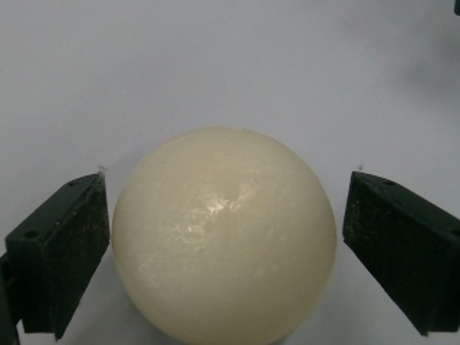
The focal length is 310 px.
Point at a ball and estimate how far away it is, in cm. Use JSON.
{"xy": [224, 224], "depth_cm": 8.4}
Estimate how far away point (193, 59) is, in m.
0.158
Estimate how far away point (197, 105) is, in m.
0.146
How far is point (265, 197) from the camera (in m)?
0.087
